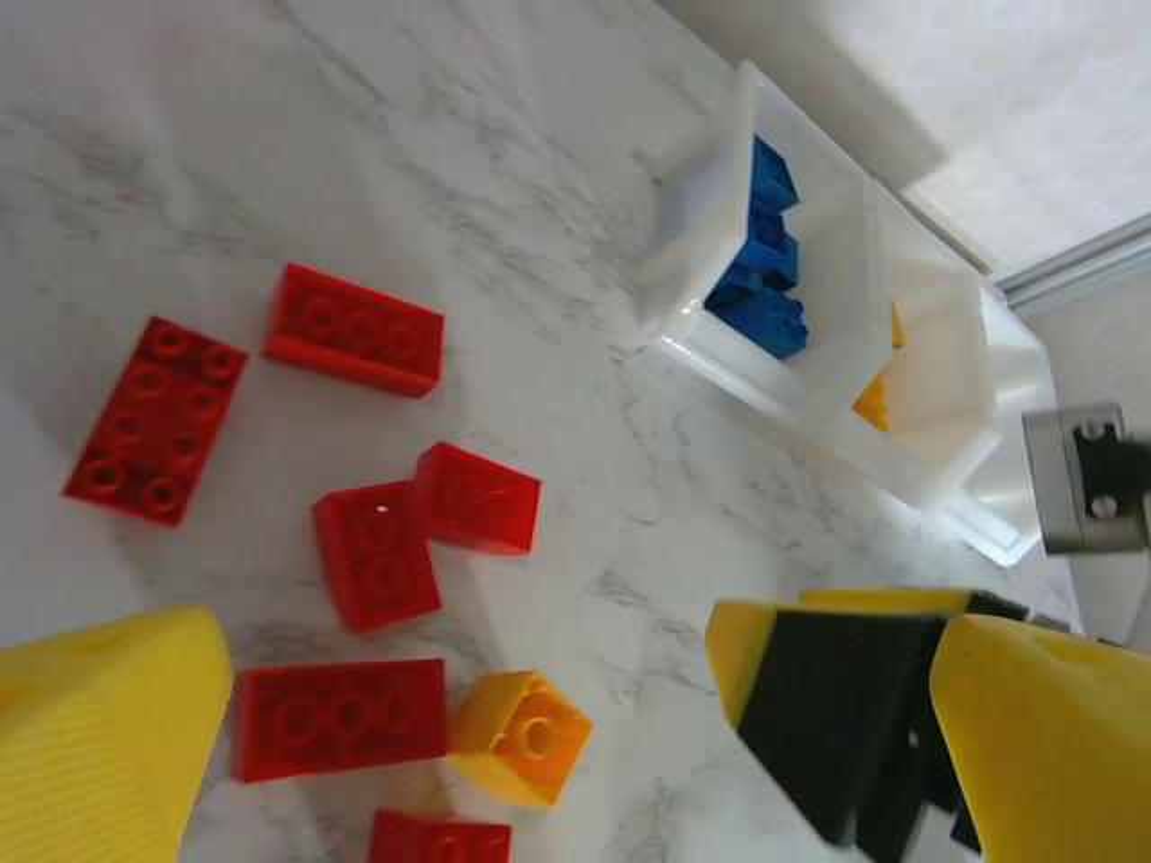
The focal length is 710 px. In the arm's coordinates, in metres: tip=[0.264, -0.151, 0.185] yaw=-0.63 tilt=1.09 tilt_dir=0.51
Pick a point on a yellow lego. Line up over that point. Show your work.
Yellow lego: pixel (522, 734)
Where the gripper would land: (259, 693)
Error right in the image ≈ 0.080 m
Error up in the image ≈ -0.010 m
Image right, in the arm's axes = (cos(yaw), sin(yaw)) = (cos(-0.63), sin(-0.63)) = (0.808, -0.589)
Image up, in the arm's axes = (-sin(yaw), cos(yaw)) = (0.589, 0.808)
Move = error right × image right + error up × image up = 0.080 × (0.808, -0.589) + (-0.010) × (0.589, 0.808) = (0.059, -0.055) m
New position = tip + move = (0.264, -0.151) + (0.059, -0.055) = (0.323, -0.206) m
Distance to move = √(0.059² + (-0.055)²) = 0.081 m
Lined up already (within 0.02 m)? 0.081 ≥ 0.02, so no
